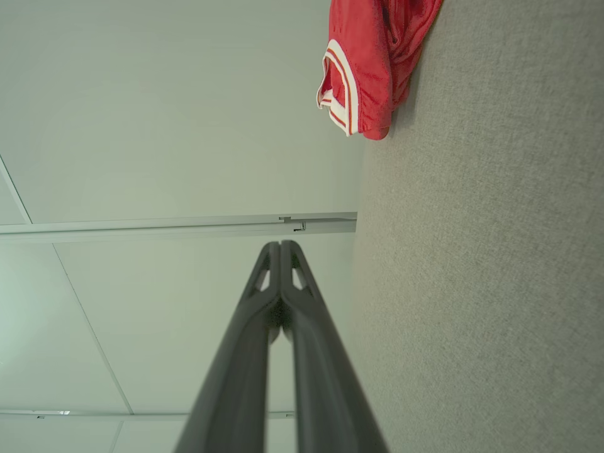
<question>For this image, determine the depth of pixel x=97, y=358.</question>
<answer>approximately 107.5 centimetres</answer>
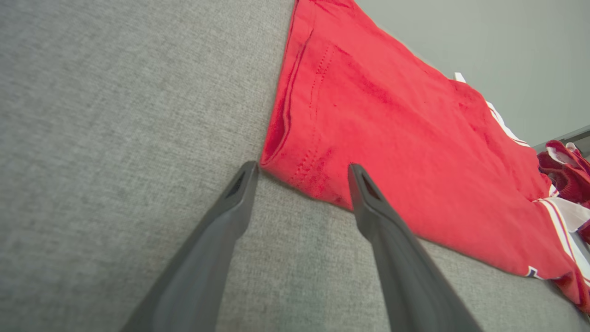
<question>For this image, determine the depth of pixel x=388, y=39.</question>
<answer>approximately 23.3 centimetres</answer>
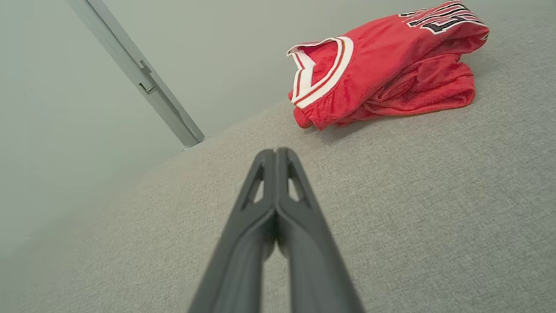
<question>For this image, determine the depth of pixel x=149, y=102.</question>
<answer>approximately 83.2 centimetres</answer>
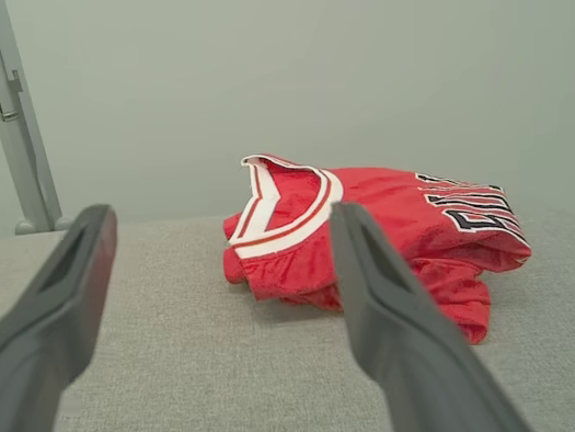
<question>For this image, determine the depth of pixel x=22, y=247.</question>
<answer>approximately 53.1 centimetres</answer>
